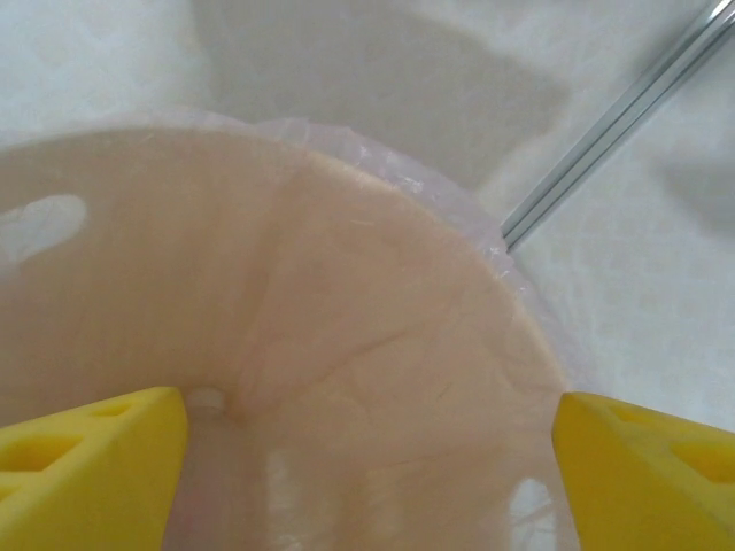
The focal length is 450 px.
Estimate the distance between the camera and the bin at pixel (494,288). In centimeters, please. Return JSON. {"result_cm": 22}
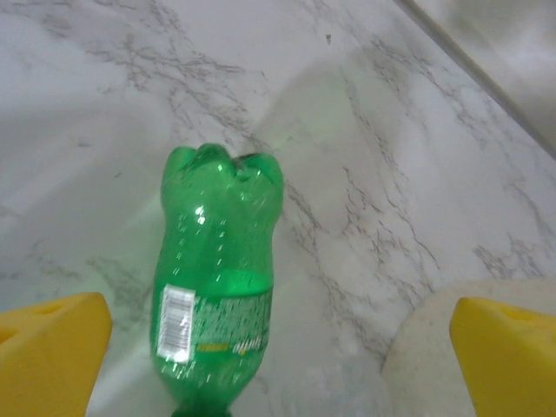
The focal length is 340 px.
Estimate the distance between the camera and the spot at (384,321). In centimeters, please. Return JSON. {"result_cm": 26}
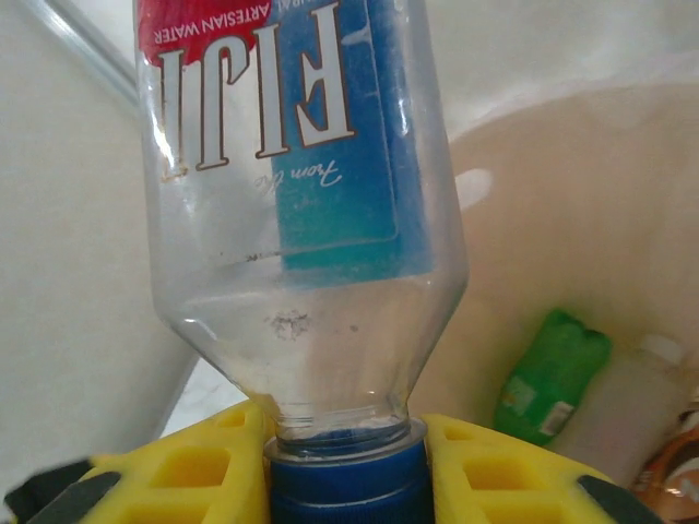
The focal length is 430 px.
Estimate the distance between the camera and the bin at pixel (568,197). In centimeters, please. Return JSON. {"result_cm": 29}
